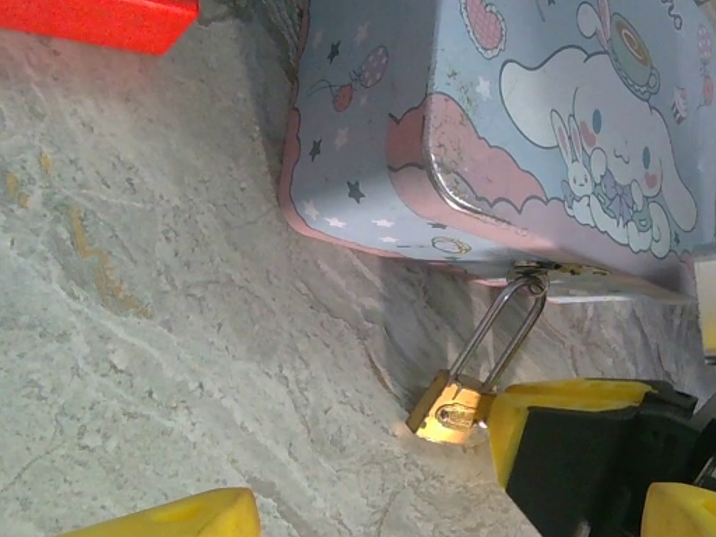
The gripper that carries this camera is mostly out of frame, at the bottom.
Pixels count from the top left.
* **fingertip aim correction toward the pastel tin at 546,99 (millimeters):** right 28; up 58
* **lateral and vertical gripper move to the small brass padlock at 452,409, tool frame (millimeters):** right 2; down 51
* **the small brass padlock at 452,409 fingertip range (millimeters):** 114
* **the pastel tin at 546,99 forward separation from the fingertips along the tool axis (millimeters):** 99
